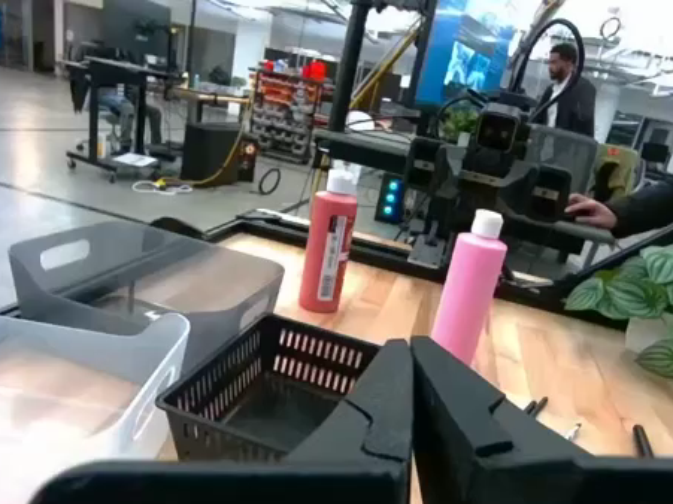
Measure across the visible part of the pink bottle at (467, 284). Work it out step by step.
True size ≈ 4.7 cm
Opposite edges: (447, 279), (493, 291)
Size in the image = √((493 - 447)² + (291 - 279)²) = 48 px
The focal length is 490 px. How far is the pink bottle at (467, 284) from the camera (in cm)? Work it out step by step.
Depth = focal length × true size / size in the image = 490 × 4.7 / 48 = 48.0 cm
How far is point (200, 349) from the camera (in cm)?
33.7
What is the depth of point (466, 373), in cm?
8.5
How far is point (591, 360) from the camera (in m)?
0.59
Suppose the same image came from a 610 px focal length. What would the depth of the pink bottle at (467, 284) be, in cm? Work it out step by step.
Depth = focal length × true size / size in the image = 610 × 4.7 / 48 = 59.7 cm
